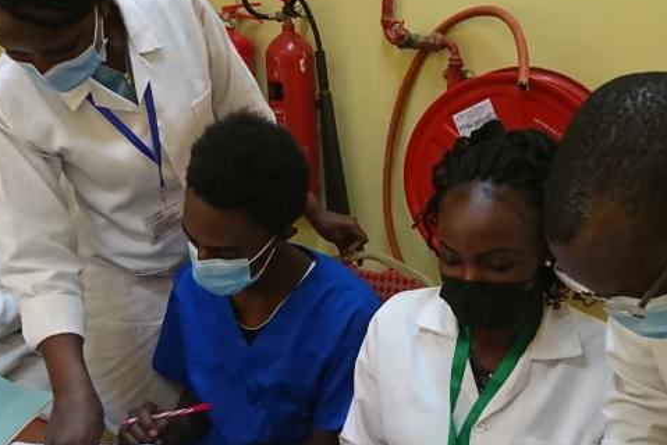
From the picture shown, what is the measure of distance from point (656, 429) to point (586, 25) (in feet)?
4.32

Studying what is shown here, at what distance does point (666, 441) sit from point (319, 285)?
64 cm

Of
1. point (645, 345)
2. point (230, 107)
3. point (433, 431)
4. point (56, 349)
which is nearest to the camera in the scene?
point (645, 345)

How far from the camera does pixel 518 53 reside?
201 cm

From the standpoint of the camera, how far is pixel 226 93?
65.8 inches

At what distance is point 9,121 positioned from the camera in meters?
1.40

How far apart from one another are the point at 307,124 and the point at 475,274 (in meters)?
1.46

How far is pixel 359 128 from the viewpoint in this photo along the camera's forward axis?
2.50 m

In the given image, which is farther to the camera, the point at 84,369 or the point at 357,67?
the point at 357,67

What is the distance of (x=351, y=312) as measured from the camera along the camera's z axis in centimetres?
138

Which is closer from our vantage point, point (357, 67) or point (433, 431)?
point (433, 431)

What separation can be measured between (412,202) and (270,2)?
33.5 inches

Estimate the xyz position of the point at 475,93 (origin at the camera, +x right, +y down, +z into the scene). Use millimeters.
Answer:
(380, -343, 2061)

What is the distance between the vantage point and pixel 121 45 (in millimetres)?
1472

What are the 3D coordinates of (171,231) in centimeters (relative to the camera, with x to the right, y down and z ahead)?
(-34, 2, 160)

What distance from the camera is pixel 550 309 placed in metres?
1.15

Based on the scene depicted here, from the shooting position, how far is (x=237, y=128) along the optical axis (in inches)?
53.4

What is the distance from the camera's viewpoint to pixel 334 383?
1349mm

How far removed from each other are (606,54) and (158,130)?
120 centimetres

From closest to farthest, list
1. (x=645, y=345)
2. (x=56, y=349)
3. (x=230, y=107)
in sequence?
(x=645, y=345)
(x=56, y=349)
(x=230, y=107)

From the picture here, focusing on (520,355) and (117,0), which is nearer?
(520,355)

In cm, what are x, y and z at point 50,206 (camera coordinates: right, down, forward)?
(-53, -3, 145)

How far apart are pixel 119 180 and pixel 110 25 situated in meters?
0.29
